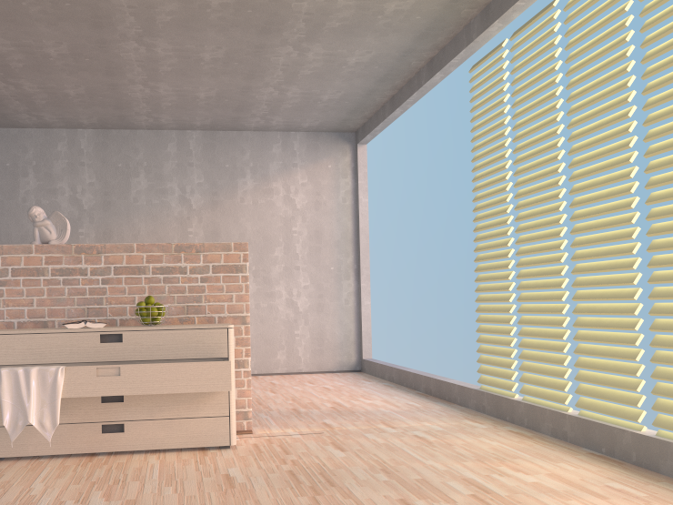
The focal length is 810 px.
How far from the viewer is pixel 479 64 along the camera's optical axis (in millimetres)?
5121

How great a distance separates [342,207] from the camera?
8339 millimetres

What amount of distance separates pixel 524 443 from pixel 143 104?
4.58m

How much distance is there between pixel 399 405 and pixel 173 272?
6.48 ft

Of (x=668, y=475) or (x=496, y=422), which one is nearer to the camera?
(x=668, y=475)

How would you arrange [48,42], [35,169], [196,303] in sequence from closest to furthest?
[196,303] → [48,42] → [35,169]

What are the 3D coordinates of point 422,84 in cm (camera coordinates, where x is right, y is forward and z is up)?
(65, 619, 127)

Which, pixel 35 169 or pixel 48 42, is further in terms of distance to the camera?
pixel 35 169

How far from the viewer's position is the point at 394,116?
282 inches

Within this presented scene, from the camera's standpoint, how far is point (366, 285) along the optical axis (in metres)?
8.24

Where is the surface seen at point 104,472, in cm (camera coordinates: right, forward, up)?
(-100, 341, -95)

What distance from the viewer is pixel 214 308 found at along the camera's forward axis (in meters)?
4.40

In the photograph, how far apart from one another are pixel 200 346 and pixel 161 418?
39 centimetres

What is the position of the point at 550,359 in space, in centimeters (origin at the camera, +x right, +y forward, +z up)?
(111, 419, -56)

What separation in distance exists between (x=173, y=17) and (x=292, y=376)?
401cm

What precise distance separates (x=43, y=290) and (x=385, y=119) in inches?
153

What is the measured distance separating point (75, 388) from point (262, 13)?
101 inches

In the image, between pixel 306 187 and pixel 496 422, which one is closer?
pixel 496 422

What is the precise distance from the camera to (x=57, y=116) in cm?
731

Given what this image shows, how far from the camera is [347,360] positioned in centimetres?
824

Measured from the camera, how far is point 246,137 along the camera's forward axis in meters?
8.18

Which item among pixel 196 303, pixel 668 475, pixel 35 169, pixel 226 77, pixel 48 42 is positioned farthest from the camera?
pixel 35 169

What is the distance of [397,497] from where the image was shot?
2887mm
